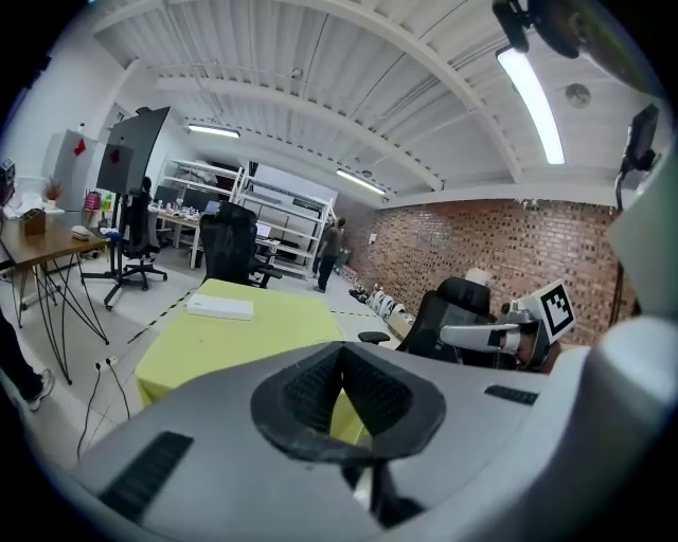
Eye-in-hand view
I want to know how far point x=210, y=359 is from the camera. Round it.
About 28cm.
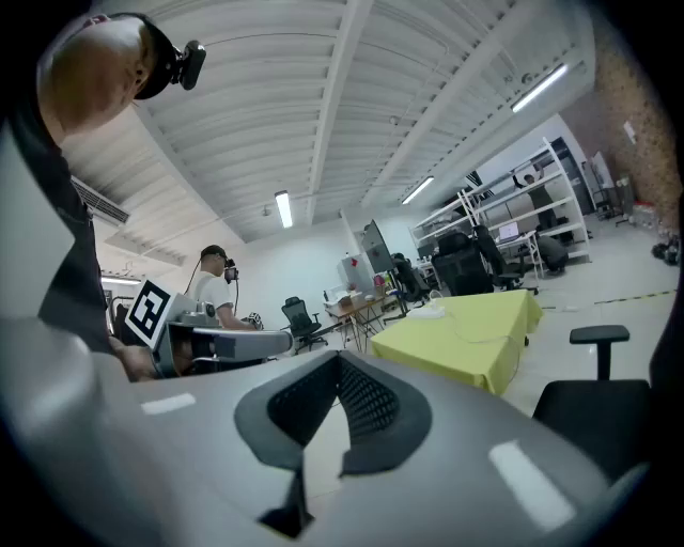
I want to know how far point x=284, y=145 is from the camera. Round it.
About 166cm.
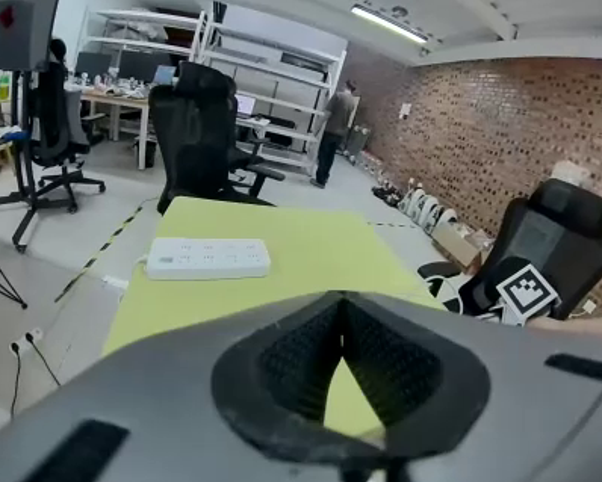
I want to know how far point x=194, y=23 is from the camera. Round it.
About 201cm.
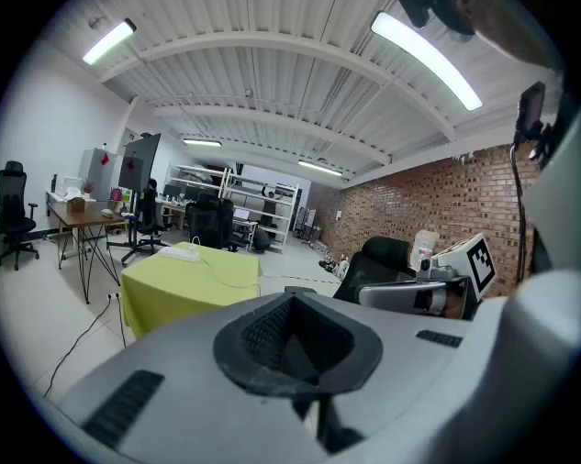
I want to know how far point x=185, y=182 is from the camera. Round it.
About 335cm.
